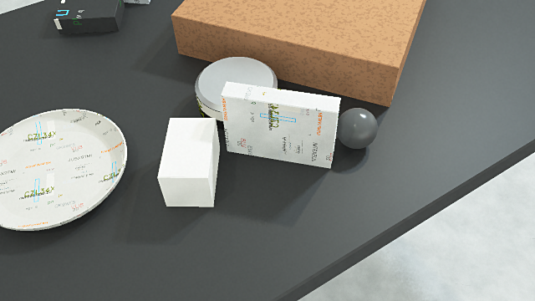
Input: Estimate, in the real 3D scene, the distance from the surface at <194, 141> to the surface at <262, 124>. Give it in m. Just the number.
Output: 0.06
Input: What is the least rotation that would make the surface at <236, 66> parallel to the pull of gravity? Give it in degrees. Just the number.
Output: 90
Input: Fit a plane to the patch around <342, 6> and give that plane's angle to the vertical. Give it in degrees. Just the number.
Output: 90
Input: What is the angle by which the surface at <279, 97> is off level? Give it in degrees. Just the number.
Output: 0
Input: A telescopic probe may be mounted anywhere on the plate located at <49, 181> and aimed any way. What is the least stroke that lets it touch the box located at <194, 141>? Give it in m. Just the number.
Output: 0.04
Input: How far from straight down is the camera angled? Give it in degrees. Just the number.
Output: 40
